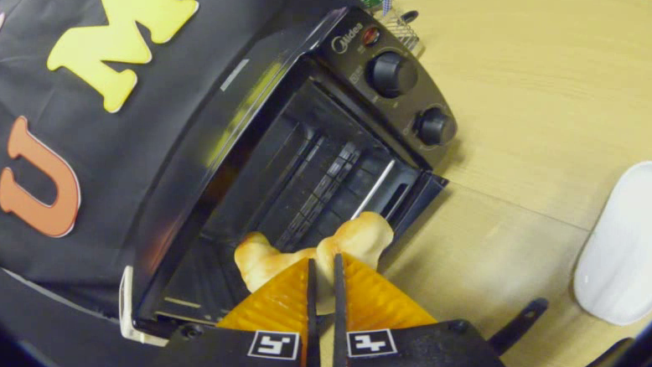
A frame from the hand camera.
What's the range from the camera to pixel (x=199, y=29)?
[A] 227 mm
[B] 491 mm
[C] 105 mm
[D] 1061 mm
B

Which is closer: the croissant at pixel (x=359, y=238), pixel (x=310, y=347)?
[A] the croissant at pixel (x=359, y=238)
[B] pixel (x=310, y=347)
B

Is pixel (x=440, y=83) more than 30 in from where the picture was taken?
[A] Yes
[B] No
B

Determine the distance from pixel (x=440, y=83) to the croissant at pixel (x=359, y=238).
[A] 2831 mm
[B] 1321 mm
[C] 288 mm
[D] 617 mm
C

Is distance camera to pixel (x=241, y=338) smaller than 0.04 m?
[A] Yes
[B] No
B

